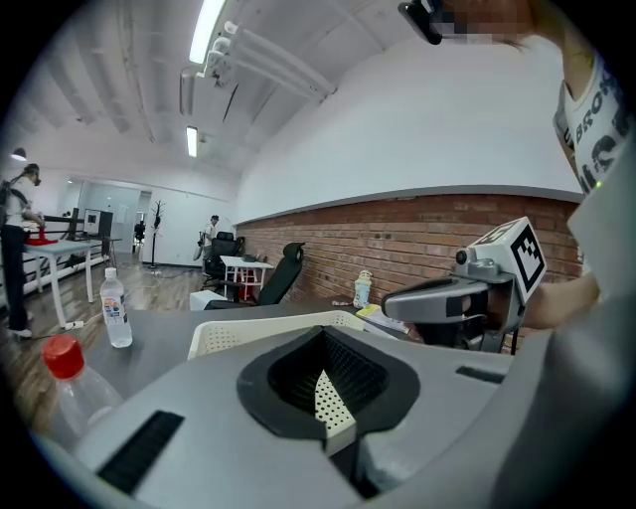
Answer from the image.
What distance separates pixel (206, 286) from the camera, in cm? 246.3
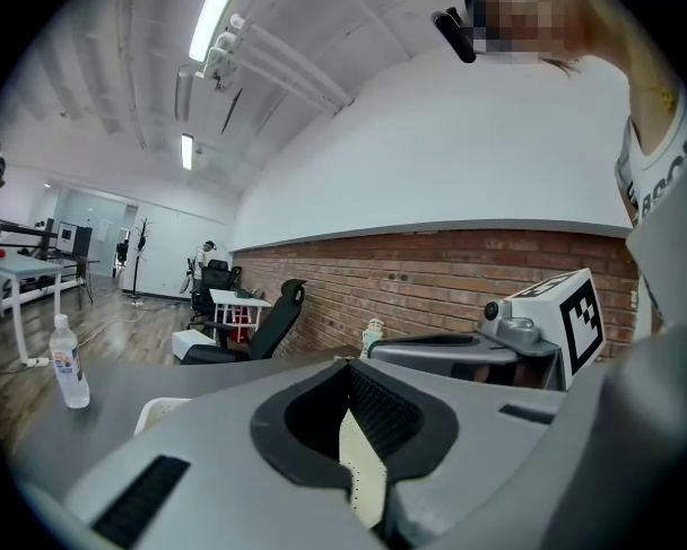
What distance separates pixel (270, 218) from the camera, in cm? 193.9
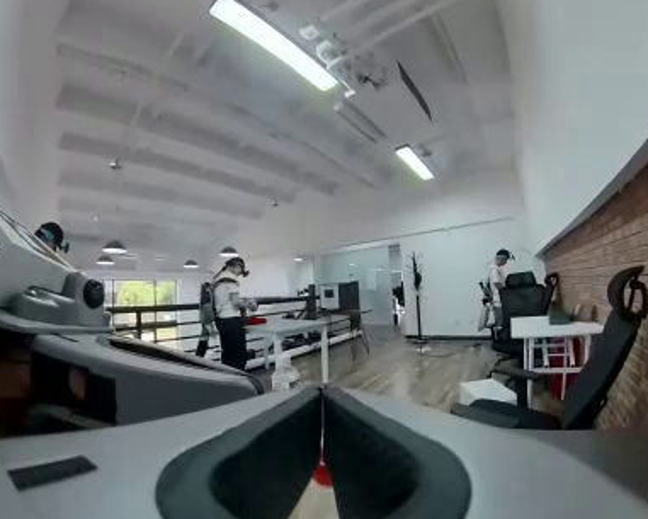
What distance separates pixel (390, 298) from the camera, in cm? 520.8
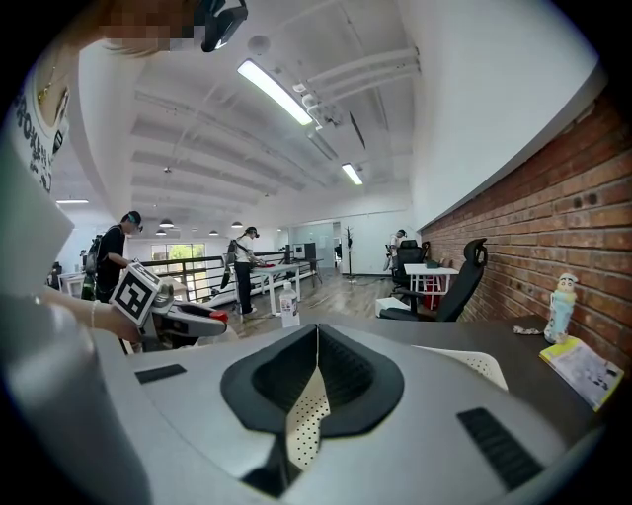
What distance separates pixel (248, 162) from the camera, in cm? 351.8
